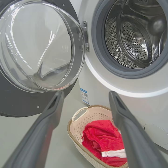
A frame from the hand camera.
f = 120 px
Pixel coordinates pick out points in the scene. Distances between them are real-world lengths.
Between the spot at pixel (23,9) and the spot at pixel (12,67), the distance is 15.1 centimeters.
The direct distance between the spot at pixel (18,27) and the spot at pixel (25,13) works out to 4.4 centimeters.
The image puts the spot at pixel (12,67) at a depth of 30.0 centimeters.
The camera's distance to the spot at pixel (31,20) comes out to 32.0 centimeters.
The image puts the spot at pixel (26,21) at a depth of 31.1 centimeters.
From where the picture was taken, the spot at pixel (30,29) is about 32.1 centimeters away.
